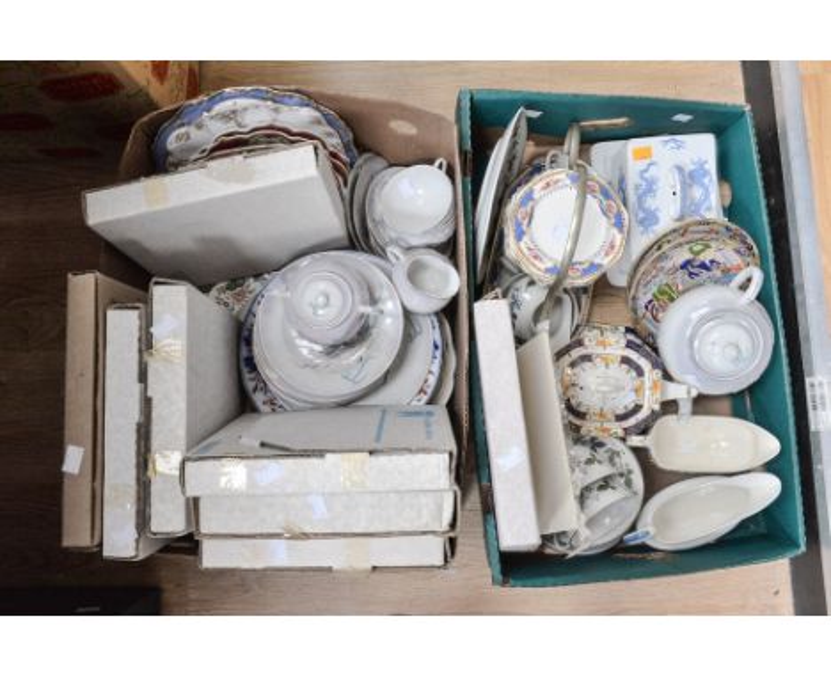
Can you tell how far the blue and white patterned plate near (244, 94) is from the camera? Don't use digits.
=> one hundred twenty-nine centimetres
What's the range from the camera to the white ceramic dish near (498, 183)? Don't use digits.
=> one hundred thirty-four centimetres
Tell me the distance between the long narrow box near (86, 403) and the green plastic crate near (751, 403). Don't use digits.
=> eighty-nine centimetres
